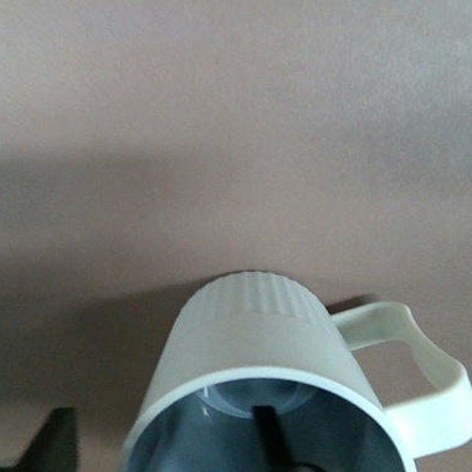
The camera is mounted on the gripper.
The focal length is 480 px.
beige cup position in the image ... (256,349)
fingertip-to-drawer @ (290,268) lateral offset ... no drawer visible
